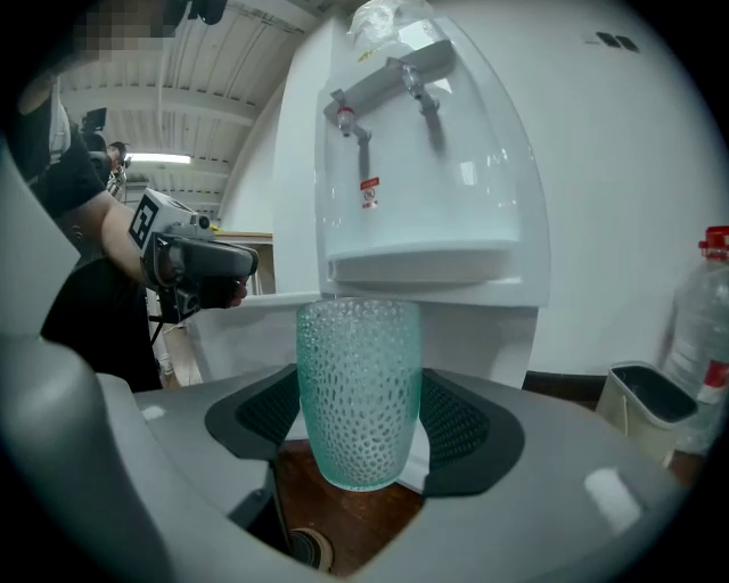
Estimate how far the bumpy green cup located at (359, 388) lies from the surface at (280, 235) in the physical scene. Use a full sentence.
distance from the surface at (280, 235) to the bumpy green cup located at (359, 388) is roughly 35.8 inches

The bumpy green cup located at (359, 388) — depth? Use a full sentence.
Seen from the camera, the bumpy green cup located at (359, 388) lies at a depth of 2.4 inches.

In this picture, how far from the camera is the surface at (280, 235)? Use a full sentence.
The distance from the camera to the surface at (280, 235) is 31.8 inches.

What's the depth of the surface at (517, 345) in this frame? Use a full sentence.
From where the picture was taken, the surface at (517, 345) is about 5.9 inches away.

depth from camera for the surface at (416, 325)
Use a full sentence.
In camera coordinates, the surface at (416, 325) has a depth of 3.0 inches.

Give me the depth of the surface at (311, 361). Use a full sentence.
Seen from the camera, the surface at (311, 361) lies at a depth of 2.7 inches.

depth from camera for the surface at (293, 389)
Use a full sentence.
Relative to the camera, the surface at (293, 389) sits at a depth of 2.9 inches.

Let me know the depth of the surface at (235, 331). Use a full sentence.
From the lens, the surface at (235, 331) is about 10.8 inches away.

